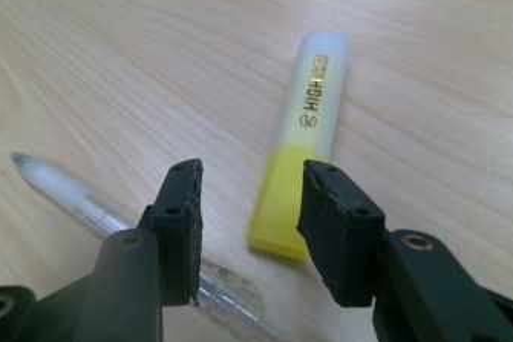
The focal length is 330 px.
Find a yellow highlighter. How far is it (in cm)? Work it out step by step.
Pixel: (305, 138)
Opposite edges: (277, 138), (329, 149)
Apparent span = sqrt((329 - 277)**2 + (149 - 138)**2) = 53 px
Real span ~ 2.2 cm
Distance = focal length * real span / apparent span = 330 * 2.2 / 53 = 13.7 cm
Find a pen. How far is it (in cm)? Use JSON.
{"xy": [227, 302], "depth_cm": 11.2}
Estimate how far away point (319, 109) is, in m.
0.147
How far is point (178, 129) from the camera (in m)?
0.168
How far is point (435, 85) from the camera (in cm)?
16.6
